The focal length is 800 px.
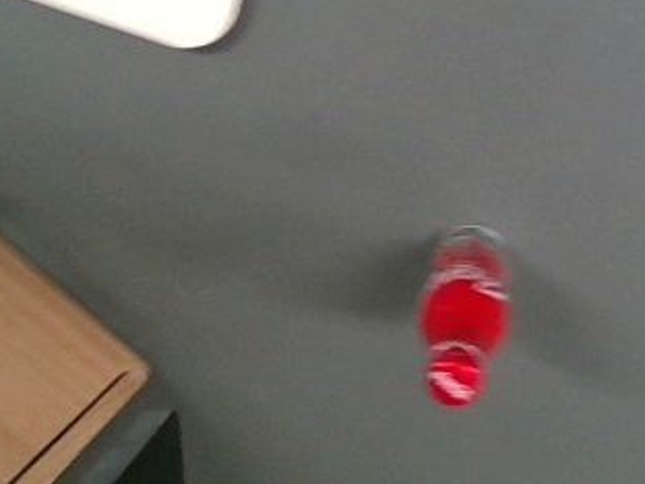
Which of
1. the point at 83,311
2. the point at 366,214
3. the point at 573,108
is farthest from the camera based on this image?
the point at 83,311

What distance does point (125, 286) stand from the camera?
25.43 inches

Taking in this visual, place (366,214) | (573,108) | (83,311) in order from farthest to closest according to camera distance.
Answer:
(83,311) → (366,214) → (573,108)

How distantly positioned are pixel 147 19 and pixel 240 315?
0.23 metres

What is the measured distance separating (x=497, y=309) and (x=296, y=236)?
185 mm

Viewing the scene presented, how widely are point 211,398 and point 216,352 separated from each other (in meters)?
0.04

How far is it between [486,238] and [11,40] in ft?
1.21

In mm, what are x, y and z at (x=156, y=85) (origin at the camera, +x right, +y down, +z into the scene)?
(-117, -113, 588)

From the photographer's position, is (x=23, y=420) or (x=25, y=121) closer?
(x=23, y=420)

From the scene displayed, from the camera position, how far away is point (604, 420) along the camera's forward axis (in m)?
0.60

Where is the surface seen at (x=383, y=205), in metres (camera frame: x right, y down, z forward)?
(0.045, -0.027, 0.582)

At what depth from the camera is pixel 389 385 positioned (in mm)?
627

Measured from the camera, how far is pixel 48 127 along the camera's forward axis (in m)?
0.61

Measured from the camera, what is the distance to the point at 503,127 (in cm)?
54.6

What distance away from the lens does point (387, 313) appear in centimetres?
60.8

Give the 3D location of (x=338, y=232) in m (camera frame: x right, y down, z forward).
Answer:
(0.013, -0.008, 0.596)

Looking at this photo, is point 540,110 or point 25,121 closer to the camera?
point 540,110

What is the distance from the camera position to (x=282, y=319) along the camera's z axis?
628mm

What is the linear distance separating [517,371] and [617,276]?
105 millimetres

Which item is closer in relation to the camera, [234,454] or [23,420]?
[23,420]

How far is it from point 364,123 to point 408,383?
0.20 m

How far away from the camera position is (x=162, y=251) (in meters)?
0.63

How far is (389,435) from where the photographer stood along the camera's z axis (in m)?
0.64
